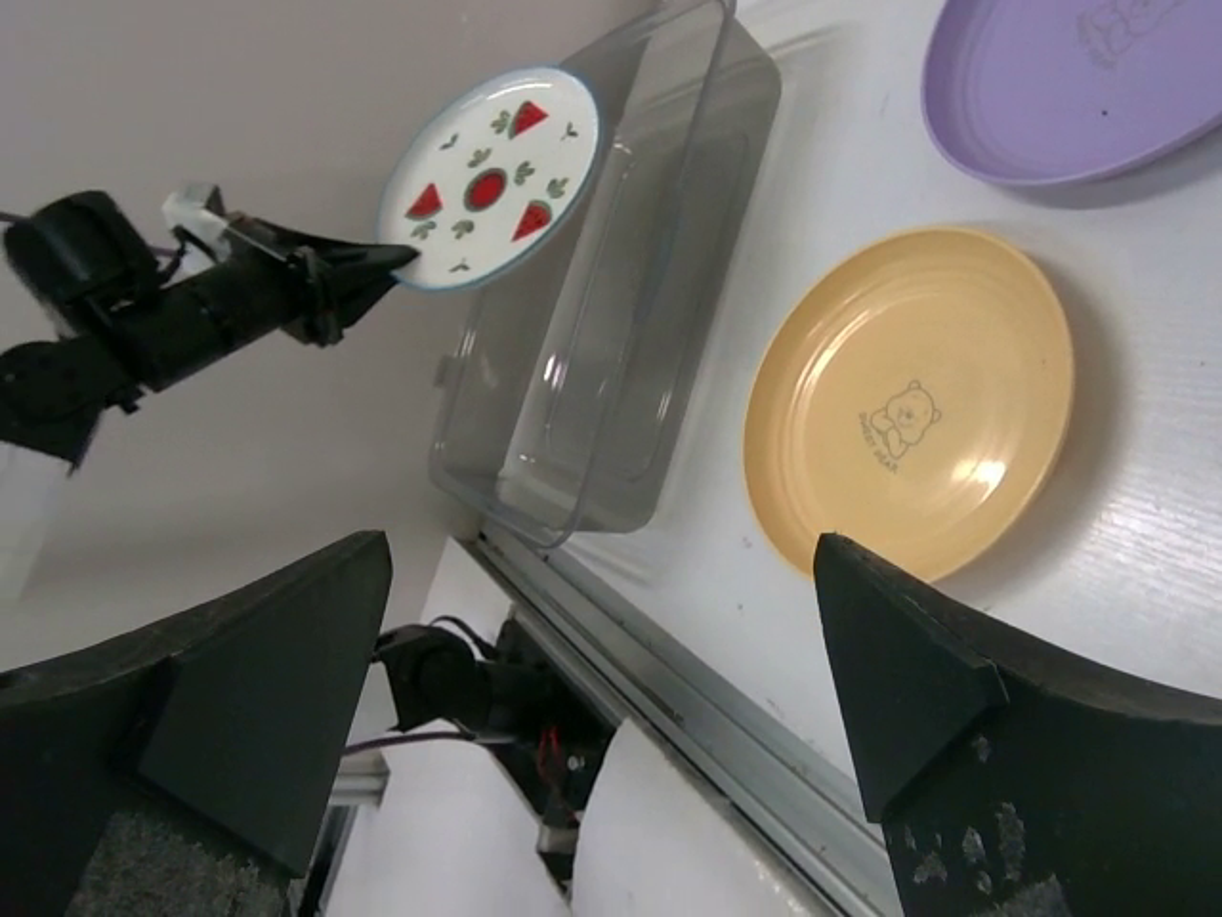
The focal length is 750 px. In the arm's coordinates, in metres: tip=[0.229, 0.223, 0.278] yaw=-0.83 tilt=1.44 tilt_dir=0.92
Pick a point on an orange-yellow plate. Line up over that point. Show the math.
Orange-yellow plate: at (907, 402)
Going straight down, the gripper lands at: (1162, 688)
Error right in the image ≈ -0.074 m
Error up in the image ≈ 0.160 m
Image right, in the arm's axes = (cos(yaw), sin(yaw)) = (cos(-0.83), sin(-0.83)) = (0.675, -0.738)
Image up, in the arm's axes = (-sin(yaw), cos(yaw)) = (0.738, 0.675)
Move = error right × image right + error up × image up = -0.074 × (0.675, -0.738) + 0.160 × (0.738, 0.675) = (0.068, 0.163) m
New position = tip + move = (0.229, 0.223) + (0.068, 0.163) = (0.297, 0.386) m
Distance to move = √(0.068² + 0.163²) = 0.177 m
Lined up before moving (within 0.02 m)? 0.177 ≥ 0.02, so no
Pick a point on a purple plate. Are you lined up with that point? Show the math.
Purple plate: at (1070, 79)
Going straight down, the gripper lands at: (1162, 688)
Error right in the image ≈ 0.050 m, after correcting for the viewing angle (in raw pixels, the point is left of the landing spot)
Error up in the image ≈ 0.286 m
Image right, in the arm's axes = (cos(yaw), sin(yaw)) = (cos(-0.83), sin(-0.83)) = (0.675, -0.738)
Image up, in the arm's axes = (-sin(yaw), cos(yaw)) = (0.738, 0.675)
Move = error right × image right + error up × image up = 0.050 × (0.675, -0.738) + 0.286 × (0.738, 0.675) = (0.245, 0.156) m
New position = tip + move = (0.229, 0.223) + (0.245, 0.156) = (0.474, 0.379) m
Distance to move = √(0.245² + 0.156²) = 0.290 m
Lined up (within 0.02 m)? 0.290 ≥ 0.02, so no
